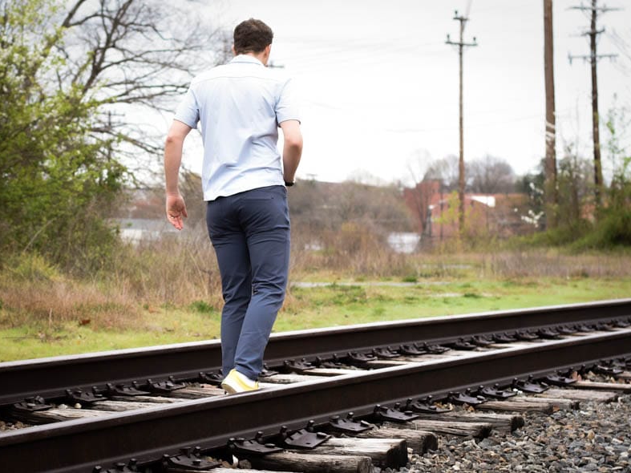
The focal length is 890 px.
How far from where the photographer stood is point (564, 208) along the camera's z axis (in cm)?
3215

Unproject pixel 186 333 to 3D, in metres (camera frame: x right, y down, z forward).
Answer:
(-1.35, 1.01, 9.29)

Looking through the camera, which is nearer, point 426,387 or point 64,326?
point 426,387

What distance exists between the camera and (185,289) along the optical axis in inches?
465

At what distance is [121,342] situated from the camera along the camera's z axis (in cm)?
863

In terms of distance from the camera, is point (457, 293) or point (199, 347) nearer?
point (199, 347)

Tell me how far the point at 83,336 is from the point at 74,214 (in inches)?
249

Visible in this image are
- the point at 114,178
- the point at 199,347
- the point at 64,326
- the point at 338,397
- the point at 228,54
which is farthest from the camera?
the point at 228,54

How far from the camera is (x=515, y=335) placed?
903cm

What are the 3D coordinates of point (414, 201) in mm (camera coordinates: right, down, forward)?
(8199, -2876, 73059)

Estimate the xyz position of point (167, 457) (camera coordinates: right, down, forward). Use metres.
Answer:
(-0.66, 0.99, 3.96)

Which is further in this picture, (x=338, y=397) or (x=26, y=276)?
(x=26, y=276)

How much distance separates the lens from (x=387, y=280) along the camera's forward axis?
18359mm

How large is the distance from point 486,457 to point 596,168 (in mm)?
28768

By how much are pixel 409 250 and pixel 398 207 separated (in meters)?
36.0

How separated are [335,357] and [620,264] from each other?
16859 mm

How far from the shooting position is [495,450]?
464 centimetres

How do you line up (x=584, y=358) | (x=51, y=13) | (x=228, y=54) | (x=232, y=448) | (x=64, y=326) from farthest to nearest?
(x=228, y=54)
(x=51, y=13)
(x=64, y=326)
(x=584, y=358)
(x=232, y=448)

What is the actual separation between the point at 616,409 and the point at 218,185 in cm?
317

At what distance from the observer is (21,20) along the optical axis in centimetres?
1480

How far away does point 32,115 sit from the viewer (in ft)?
45.4

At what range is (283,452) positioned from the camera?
4.25 meters

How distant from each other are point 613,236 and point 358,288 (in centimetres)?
1687
